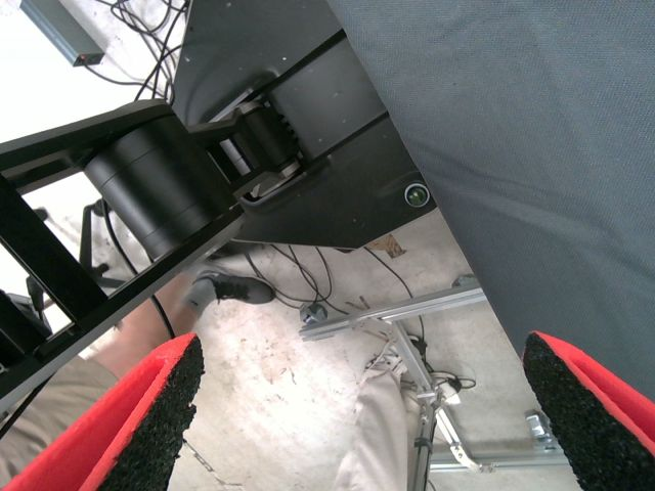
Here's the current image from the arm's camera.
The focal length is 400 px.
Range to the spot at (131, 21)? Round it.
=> 115 cm.
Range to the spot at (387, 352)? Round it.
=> 142 cm.
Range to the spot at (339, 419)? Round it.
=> 179 cm.
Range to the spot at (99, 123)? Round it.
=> 37 cm.
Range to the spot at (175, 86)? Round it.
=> 85 cm.
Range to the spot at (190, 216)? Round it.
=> 43 cm.
